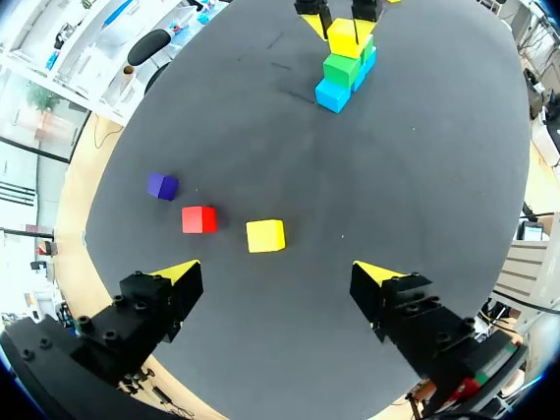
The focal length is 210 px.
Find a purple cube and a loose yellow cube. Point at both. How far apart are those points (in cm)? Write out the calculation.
Purple cube: pixel (160, 185), depth ~ 24.2 cm
Loose yellow cube: pixel (265, 236), depth ~ 19.2 cm
Offset in the image plane ~ 15.0 cm
Depth offset = 24.2 - 19.2 = 5.0 cm
Distance = sqrt(offset in the image plane**2 + depth offset**2) = sqrt(15.0**2 + 5.0**2) = 15.8 cm
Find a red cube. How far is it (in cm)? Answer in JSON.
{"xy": [197, 219], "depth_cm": 21.6}
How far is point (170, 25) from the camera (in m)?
0.894
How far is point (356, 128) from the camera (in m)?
0.216
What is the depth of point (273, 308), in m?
0.207
